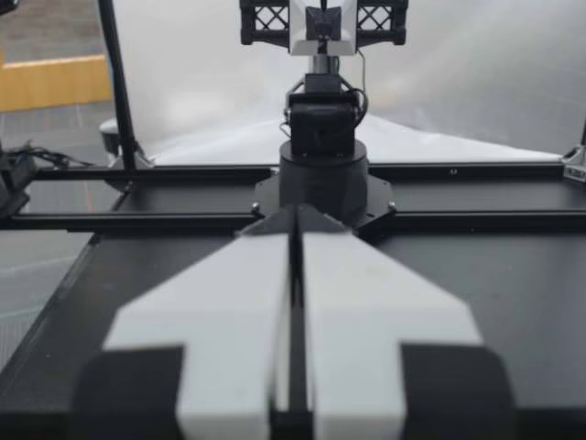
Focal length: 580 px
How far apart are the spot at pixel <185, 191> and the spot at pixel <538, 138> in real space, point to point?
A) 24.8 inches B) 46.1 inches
A
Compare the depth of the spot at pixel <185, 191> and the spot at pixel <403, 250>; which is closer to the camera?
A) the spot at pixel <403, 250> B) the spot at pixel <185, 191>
A
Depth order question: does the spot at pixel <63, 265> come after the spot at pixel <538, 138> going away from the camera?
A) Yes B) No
B
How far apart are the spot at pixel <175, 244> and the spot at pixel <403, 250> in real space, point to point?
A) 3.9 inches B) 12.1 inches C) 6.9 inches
B
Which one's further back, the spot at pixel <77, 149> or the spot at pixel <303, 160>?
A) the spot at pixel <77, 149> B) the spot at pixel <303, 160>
A
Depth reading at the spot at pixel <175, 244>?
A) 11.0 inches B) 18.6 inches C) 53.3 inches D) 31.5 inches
D
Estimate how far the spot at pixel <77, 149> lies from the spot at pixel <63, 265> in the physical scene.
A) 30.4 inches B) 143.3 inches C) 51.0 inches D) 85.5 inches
D
